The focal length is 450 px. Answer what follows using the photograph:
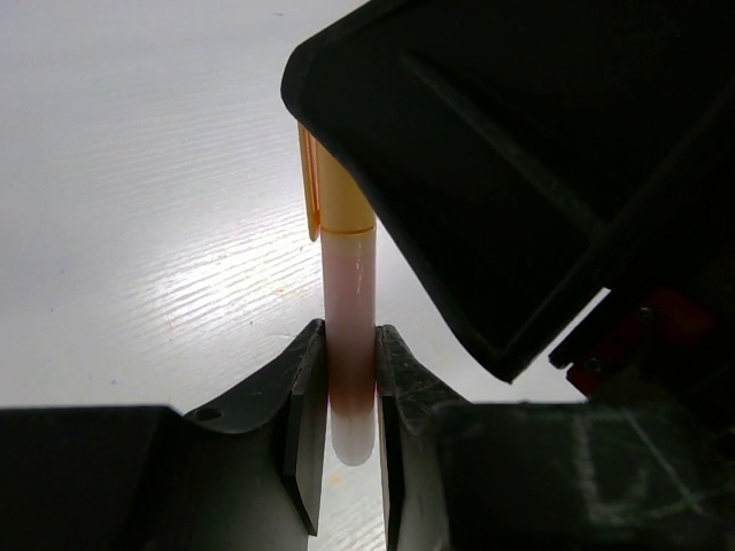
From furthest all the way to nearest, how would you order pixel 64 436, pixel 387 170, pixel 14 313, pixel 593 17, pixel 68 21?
pixel 68 21 > pixel 14 313 > pixel 387 170 > pixel 593 17 > pixel 64 436

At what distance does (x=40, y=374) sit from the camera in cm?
21.1

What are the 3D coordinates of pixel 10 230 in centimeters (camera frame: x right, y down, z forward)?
(-18.4, -2.7, 22.7)

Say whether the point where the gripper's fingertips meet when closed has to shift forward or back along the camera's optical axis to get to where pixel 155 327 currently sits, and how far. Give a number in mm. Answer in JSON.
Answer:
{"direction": "forward", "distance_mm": 87}

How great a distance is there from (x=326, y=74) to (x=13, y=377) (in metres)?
0.22

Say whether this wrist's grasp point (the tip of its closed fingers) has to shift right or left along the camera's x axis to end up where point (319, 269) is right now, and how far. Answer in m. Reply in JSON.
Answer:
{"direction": "left", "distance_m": 0.026}

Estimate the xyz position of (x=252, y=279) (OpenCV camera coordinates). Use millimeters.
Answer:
(-70, -2, 265)

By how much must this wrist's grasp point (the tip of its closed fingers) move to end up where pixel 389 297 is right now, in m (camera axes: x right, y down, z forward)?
(0.018, -0.006, 0.145)

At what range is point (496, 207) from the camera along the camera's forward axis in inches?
2.59

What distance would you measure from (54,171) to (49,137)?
0.073ft

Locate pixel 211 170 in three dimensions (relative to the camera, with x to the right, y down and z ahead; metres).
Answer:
(-0.099, -0.070, 0.279)

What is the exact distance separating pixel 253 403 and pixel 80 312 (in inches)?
7.60

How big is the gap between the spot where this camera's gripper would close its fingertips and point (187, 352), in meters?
0.13

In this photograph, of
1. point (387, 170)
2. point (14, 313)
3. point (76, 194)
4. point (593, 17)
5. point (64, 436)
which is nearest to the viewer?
point (64, 436)

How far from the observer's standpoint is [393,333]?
12.9 cm

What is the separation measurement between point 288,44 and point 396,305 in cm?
21.5

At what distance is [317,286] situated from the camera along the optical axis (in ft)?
0.92

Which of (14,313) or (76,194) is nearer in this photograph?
(14,313)

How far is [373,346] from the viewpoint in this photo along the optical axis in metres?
0.12

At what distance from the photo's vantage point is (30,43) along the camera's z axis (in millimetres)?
264

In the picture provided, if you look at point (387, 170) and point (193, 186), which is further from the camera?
point (193, 186)

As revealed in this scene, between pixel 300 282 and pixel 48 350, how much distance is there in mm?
132

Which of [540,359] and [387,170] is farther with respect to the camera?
[540,359]

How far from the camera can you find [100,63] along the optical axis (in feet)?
0.91

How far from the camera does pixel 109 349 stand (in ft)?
0.74

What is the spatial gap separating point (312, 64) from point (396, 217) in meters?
0.04

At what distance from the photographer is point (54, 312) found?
0.728ft
